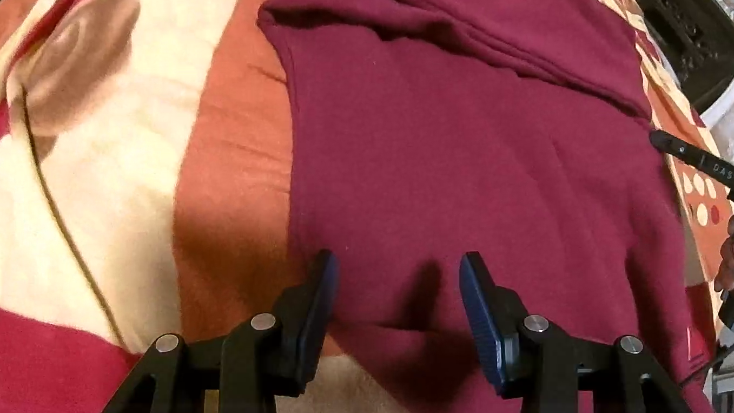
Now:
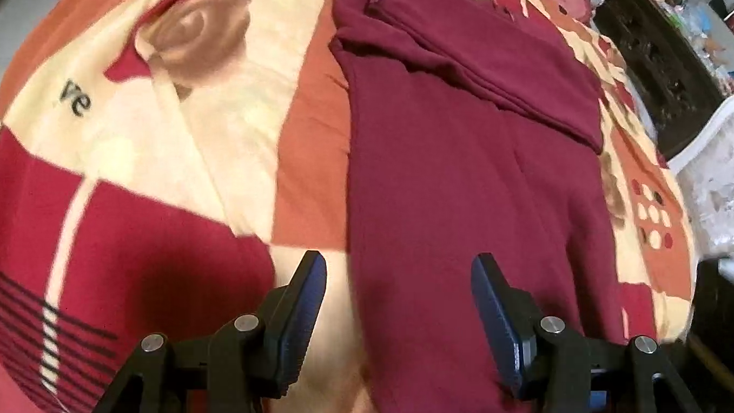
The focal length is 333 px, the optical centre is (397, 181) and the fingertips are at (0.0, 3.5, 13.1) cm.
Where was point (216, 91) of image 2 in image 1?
[85, 131]
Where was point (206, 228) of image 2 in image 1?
[89, 347]
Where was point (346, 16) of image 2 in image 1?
out of view
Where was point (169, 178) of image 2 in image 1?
[37, 284]
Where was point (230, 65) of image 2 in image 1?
[107, 84]
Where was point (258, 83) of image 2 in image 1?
[142, 102]
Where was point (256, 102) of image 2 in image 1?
[139, 132]
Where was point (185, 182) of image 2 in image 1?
[55, 285]
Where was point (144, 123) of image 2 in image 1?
[8, 202]
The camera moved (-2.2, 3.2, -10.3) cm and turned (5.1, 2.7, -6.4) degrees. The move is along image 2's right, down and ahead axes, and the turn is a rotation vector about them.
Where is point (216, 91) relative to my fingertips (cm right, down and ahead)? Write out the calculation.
In image 1: (85, 131)
Lens distortion: too large to triangulate
Depth ≈ 20.1 cm
Right of the camera ≈ -12.5 cm
Down from the camera ≈ -6.2 cm
From the fingertips = (right, down, depth) − fingertips = (-12.5, -6.2, 20.1) − (0.0, 3.5, 13.1) = (-12.5, -9.7, 7.0) cm
If I closed now, would that point be between the fingertips? no
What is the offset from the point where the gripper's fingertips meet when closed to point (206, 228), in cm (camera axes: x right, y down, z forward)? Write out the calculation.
In image 1: (89, 347)
Lens distortion: too large to triangulate
Depth ≈ 16.7 cm
Right of the camera ≈ -10.9 cm
Down from the camera ≈ 2.7 cm
From the fingertips = (right, down, depth) − fingertips = (-10.9, 2.7, 16.7) − (0.0, 3.5, 13.1) = (-10.9, -0.8, 3.6) cm
If I closed now, would that point be between the fingertips? no
